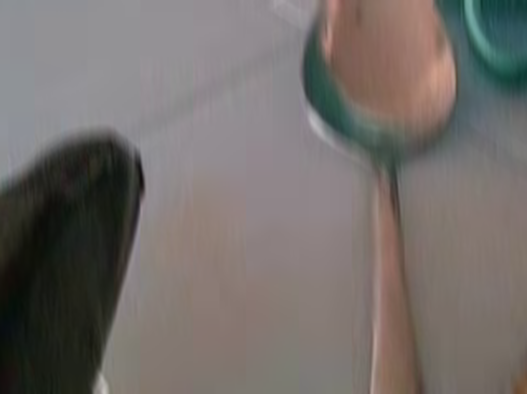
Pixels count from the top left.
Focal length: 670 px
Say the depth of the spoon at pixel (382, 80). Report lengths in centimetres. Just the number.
17.0
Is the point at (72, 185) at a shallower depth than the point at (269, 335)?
yep
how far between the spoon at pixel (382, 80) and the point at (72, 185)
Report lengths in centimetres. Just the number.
10.8
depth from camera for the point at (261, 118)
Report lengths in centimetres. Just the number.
17.5
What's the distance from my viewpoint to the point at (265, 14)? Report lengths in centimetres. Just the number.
21.8
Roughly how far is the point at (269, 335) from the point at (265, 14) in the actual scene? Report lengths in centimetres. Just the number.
12.6
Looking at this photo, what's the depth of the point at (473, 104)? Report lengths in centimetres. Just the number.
17.2
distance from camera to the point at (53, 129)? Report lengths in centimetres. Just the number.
18.0
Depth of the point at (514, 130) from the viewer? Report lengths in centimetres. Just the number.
16.3
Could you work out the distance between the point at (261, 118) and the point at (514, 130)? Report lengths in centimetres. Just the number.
6.4
